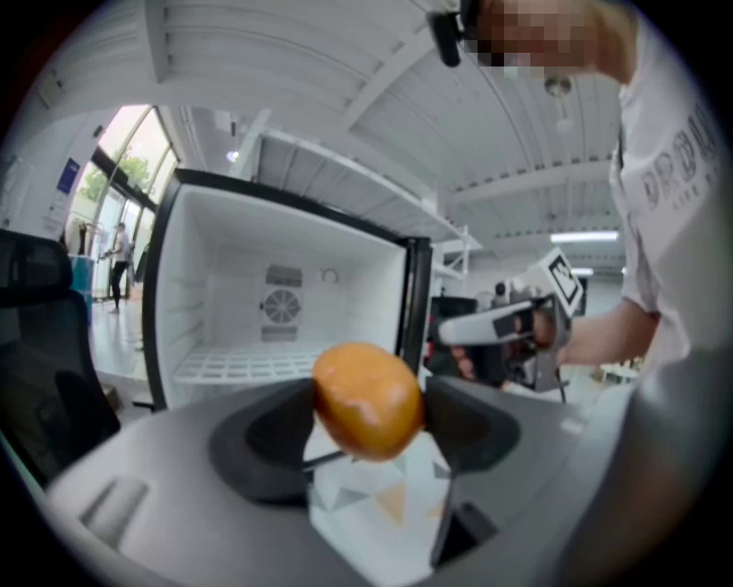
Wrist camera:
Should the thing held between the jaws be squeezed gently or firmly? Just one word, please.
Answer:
Gently
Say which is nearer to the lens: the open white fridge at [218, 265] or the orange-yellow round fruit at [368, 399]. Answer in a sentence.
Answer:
Out of the open white fridge at [218, 265] and the orange-yellow round fruit at [368, 399], closest to the camera is the orange-yellow round fruit.
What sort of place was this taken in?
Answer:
A bright indoor workshop-like room
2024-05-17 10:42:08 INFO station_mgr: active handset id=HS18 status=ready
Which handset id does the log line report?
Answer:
HS18
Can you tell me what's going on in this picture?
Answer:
A gripper holds a round orange fruit in front of an open, empty-looking fridge, while a person on the right holds another device in a bright, white-ceilinged room.
